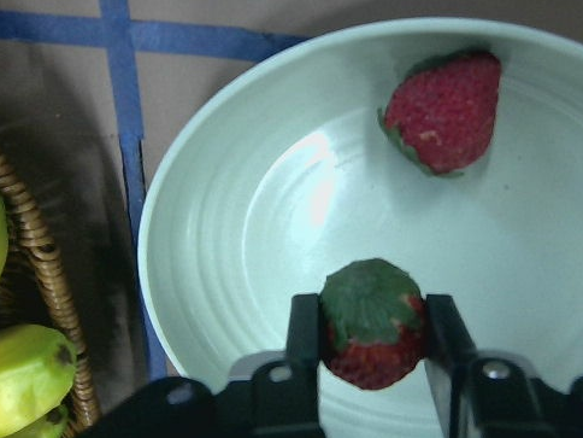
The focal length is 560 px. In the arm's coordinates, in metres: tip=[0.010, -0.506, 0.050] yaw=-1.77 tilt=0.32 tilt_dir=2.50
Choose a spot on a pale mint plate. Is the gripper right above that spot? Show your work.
Pale mint plate: pixel (566, 245)
Where the gripper would land: (374, 327)
Error right in the image ≈ 0.061 m
Error up in the image ≈ 0.000 m
Image right, in the arm's axes = (cos(yaw), sin(yaw)) = (cos(-1.77), sin(-1.77)) = (-0.198, -0.980)
Image up, in the arm's axes = (-sin(yaw), cos(yaw)) = (0.980, -0.198)
Move = error right × image right + error up × image up = 0.061 × (-0.198, -0.980) + 0.000 × (0.980, -0.198) = (-0.012, -0.060) m
New position = tip + move = (0.010, -0.506) + (-0.012, -0.060) = (-0.002, -0.566) m
Length of the move = √((-0.012)² + (-0.060)²) = 0.061 m
Lined up (within 0.02 m)? 0.061 ≥ 0.02, so no
